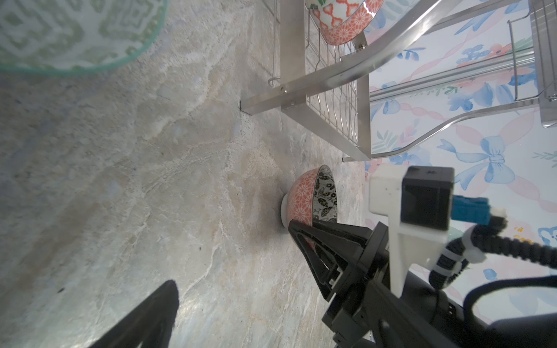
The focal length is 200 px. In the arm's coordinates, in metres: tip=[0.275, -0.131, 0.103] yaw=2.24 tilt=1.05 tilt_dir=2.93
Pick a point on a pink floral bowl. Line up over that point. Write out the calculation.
Pink floral bowl: at (310, 199)
Spot straight below the gripper: (172, 258)
Gap right in the image ≈ 0.116 m
Gap up in the image ≈ 0.042 m
Image right, in the arm's axes = (cos(yaw), sin(yaw)) = (cos(2.24), sin(2.24)) = (-0.620, 0.784)
Image up, in the arm's axes = (-sin(yaw), cos(yaw)) = (-0.784, -0.620)
Move = gap right * image right + gap up * image up = 0.116 * (-0.620, 0.784) + 0.042 * (-0.784, -0.620) = (-0.105, 0.065) m
Goal = tip + move = (0.275, -0.131) + (-0.105, 0.065) = (0.170, -0.066) m
Distance to move = sqrt((-0.105)^2 + 0.065^2) = 0.123 m
Already lined up (within 0.02 m)? 0.123 >= 0.02, so no
